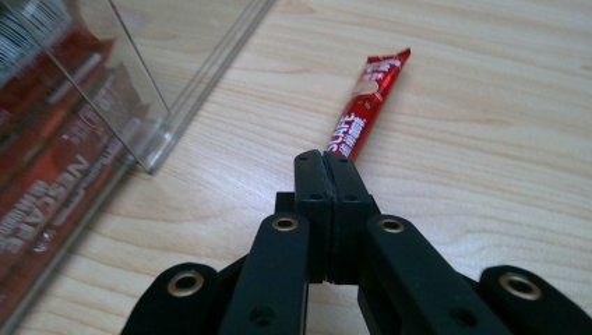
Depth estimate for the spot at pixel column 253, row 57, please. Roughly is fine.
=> Looking through the camera, the spot at pixel column 253, row 57 is about 195mm away.
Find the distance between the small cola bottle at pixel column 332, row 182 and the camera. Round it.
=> I can't answer that: there isn't a small cola bottle in the photo.
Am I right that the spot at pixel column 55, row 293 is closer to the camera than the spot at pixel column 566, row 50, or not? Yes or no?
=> Yes
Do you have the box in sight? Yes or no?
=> Yes
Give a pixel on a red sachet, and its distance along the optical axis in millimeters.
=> column 363, row 105, 157mm
